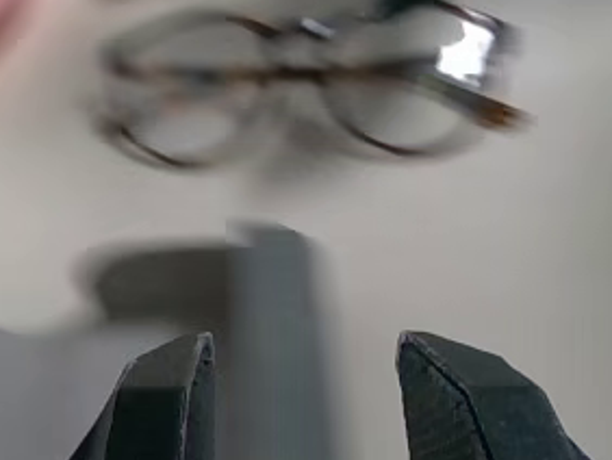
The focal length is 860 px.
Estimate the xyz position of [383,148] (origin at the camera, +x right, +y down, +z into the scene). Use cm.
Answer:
(2.1, -2.3, 25.0)

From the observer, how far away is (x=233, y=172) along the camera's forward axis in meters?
0.25

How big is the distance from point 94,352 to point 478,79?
142 mm

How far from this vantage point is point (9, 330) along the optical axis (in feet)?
0.68

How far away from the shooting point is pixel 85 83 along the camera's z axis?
0.942ft

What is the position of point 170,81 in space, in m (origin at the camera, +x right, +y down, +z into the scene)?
(-0.045, -0.049, 0.283)

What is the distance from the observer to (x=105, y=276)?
0.690 ft

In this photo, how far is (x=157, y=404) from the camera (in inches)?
2.97

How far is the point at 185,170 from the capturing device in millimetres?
251

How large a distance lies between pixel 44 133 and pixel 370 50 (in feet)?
0.35

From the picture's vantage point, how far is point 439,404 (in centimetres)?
8.4

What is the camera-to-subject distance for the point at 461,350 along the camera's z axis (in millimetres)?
89

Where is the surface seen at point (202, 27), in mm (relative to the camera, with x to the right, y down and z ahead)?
(-36, -71, 303)

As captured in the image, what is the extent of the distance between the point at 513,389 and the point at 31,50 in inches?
10.52

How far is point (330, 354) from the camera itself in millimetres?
197
